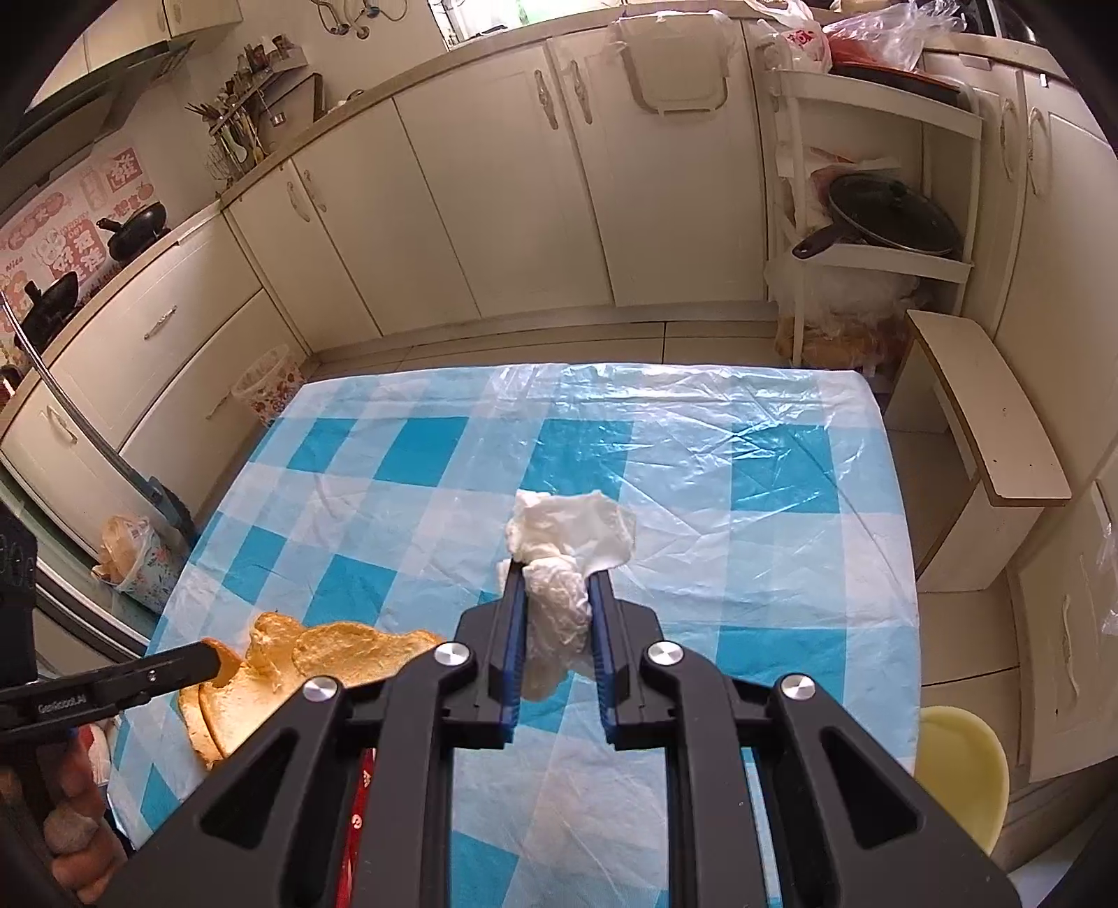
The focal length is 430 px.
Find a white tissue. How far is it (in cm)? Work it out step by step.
Pixel: (564, 537)
Opposite edges: (570, 496), (570, 669)
Apparent size = 669 - 496 = 173 px
Actual size ≈ 4.7 cm
Depth = focal length × actual size / apparent size = 430 × 4.7 / 173 = 11.7 cm
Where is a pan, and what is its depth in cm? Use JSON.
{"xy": [875, 209], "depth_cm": 48.5}
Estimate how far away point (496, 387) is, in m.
0.293
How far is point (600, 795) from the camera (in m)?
0.126
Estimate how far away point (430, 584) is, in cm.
20.6
